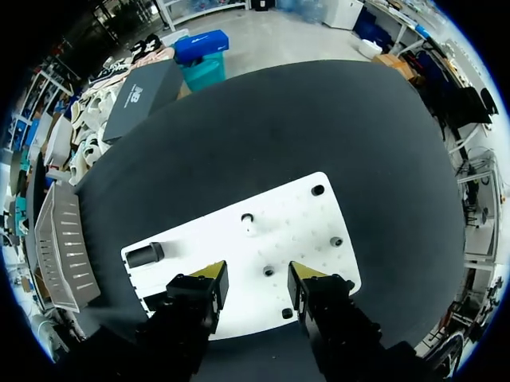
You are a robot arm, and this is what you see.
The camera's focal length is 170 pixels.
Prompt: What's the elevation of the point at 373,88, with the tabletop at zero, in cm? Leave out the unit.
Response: 0

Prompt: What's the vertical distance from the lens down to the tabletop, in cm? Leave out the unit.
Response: 19

